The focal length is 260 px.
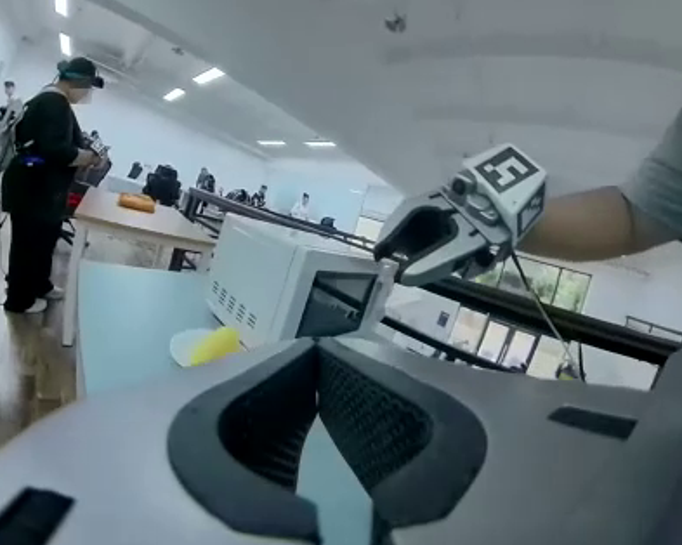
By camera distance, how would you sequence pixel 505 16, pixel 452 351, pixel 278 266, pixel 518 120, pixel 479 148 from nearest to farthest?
1. pixel 278 266
2. pixel 452 351
3. pixel 505 16
4. pixel 518 120
5. pixel 479 148

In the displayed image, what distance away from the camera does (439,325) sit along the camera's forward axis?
8.038 metres

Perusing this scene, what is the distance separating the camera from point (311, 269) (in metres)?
0.467

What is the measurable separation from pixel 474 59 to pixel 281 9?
240.1cm

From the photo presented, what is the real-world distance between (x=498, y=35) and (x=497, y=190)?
340.8 cm

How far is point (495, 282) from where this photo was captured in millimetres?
7295

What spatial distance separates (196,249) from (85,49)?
6508mm

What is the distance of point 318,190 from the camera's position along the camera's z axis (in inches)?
220.69

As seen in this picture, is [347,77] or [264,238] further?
[347,77]

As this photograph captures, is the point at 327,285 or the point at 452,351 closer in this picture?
the point at 327,285

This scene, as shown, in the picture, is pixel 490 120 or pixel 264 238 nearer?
pixel 264 238

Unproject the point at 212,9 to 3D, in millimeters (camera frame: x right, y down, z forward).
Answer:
(-1021, -2102, 1289)

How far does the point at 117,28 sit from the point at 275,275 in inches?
241.06

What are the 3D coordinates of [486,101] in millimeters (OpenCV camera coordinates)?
(2244, -2385, 3112)

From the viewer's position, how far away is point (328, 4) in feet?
6.552

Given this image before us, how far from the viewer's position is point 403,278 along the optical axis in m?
0.258

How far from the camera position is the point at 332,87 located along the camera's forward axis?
2676 mm

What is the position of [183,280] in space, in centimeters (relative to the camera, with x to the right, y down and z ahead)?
(-47.2, 4.0, 71.6)

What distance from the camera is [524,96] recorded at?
2745 millimetres

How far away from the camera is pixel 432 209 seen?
29.6cm

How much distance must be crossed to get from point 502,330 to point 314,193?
6.640 m

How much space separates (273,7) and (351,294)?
2.801 meters

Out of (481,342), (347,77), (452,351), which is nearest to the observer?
(452,351)
